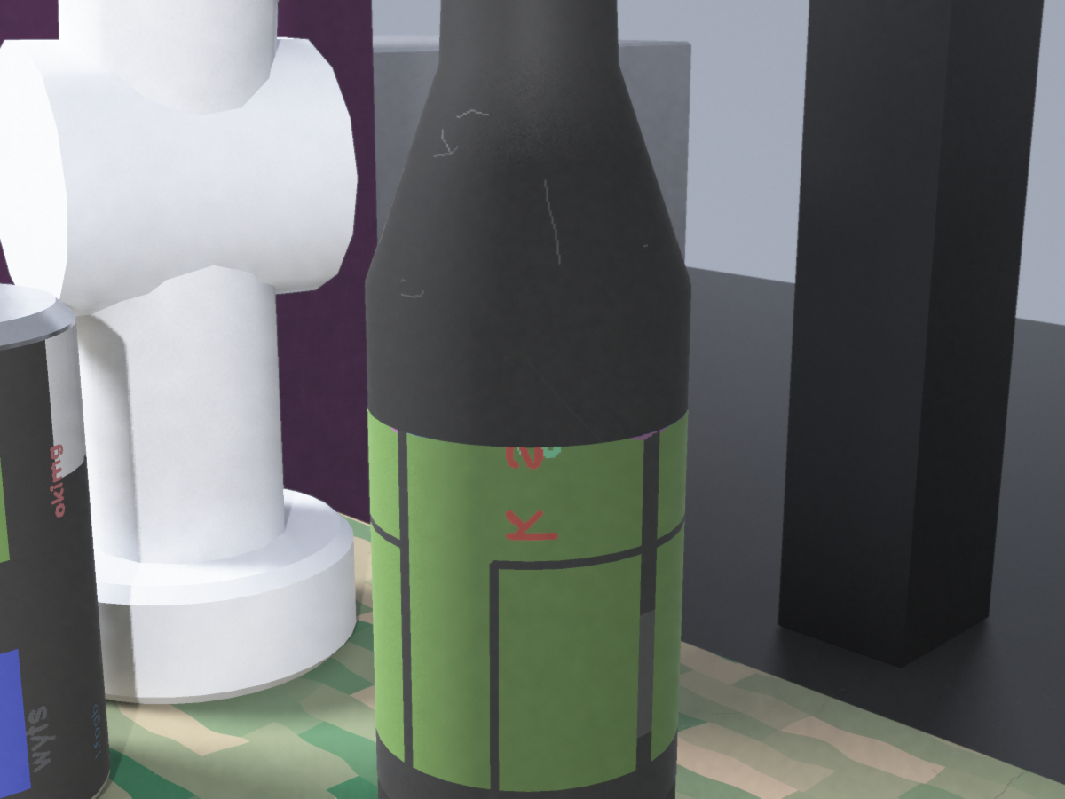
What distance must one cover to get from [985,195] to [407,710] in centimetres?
210.0

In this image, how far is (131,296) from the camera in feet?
1.297

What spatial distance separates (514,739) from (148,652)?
171mm

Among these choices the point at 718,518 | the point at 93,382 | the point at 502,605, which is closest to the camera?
the point at 502,605

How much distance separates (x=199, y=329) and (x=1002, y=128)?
2.020m

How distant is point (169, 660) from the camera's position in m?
0.402

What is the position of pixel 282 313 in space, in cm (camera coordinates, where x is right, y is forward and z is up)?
(-23.6, 139.7, 8.1)

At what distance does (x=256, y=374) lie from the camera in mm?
416

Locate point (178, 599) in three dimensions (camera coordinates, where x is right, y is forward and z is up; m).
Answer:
(-0.095, 0.399, -0.054)

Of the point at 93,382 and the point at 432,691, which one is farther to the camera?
the point at 93,382

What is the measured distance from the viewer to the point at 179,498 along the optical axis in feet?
1.348

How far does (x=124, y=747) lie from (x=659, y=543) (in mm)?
187

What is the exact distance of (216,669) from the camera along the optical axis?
405 mm

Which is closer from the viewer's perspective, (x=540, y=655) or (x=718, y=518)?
(x=540, y=655)

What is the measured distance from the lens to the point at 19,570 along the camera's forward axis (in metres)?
0.321

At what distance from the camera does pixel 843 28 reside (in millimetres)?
2173

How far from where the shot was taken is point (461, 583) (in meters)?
0.258

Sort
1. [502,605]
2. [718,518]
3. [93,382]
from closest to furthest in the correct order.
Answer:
[502,605] → [93,382] → [718,518]

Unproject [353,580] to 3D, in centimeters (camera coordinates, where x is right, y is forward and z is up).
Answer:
(-5.4, 44.8, -5.5)

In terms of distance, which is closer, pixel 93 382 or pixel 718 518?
pixel 93 382

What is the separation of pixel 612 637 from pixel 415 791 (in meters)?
0.049

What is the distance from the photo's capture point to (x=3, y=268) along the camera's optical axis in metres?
1.190

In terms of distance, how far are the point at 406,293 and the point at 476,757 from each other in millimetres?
84
